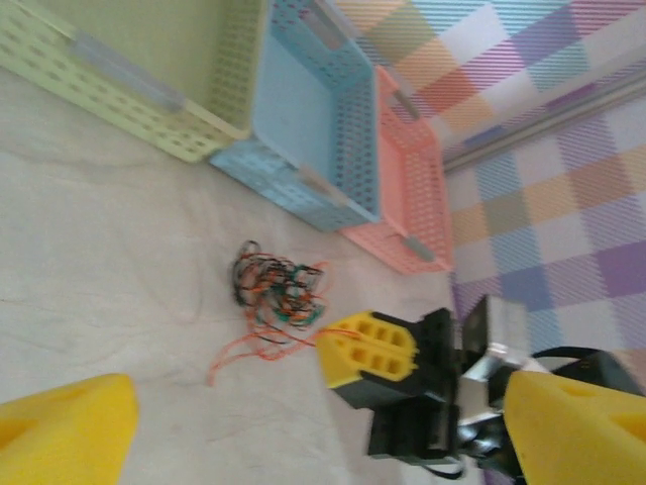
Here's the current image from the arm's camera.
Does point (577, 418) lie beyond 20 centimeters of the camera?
no

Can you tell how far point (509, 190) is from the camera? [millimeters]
864 millimeters

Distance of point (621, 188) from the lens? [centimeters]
72.3 centimeters

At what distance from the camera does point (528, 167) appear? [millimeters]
849 millimeters

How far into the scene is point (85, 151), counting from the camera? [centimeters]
31.8 centimeters

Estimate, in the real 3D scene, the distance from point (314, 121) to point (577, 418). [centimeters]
55.9 centimeters

